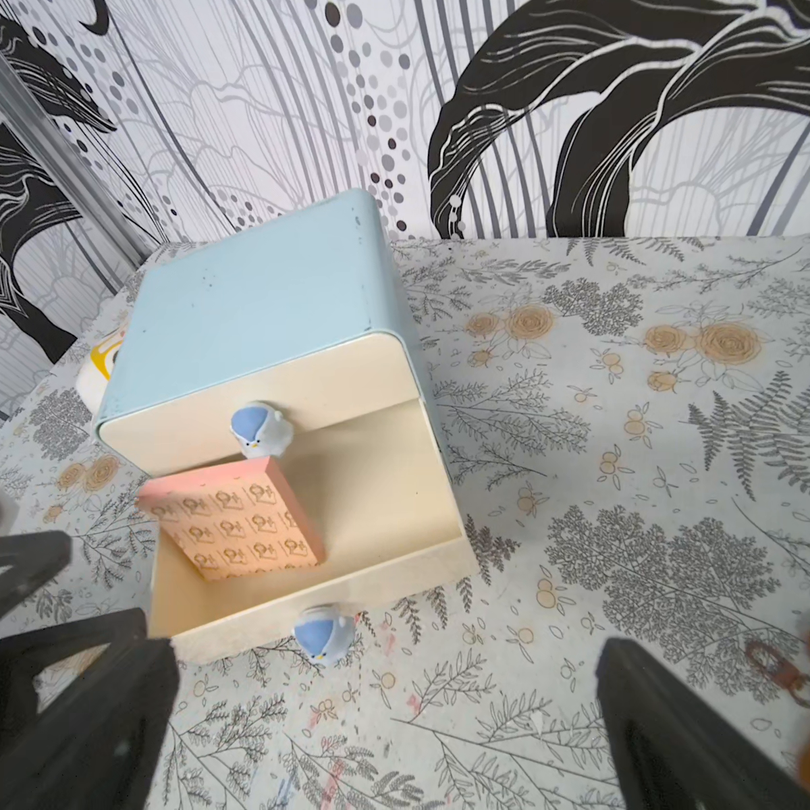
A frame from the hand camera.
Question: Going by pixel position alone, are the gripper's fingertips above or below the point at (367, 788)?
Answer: In the 2D image, the gripper's fingertips are above the point at (367, 788).

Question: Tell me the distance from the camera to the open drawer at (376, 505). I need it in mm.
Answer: Approximately 279 mm.

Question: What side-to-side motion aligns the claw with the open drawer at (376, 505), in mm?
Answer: Best guess: 8 mm left.

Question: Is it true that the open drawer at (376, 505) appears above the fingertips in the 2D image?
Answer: Yes.

